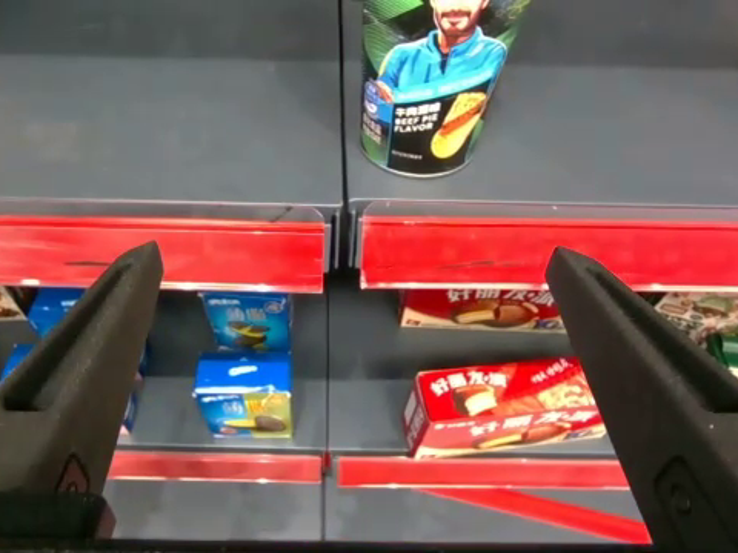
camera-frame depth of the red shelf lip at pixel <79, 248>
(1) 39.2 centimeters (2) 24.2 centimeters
2
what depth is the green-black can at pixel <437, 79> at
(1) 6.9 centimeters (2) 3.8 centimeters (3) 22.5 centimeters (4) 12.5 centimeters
3
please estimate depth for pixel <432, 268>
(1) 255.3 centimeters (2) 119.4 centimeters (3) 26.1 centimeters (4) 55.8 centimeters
3
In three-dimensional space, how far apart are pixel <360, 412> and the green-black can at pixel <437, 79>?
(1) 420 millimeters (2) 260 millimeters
1
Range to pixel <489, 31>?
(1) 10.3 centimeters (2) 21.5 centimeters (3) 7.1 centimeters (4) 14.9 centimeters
2
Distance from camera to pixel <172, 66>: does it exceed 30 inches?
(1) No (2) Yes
1
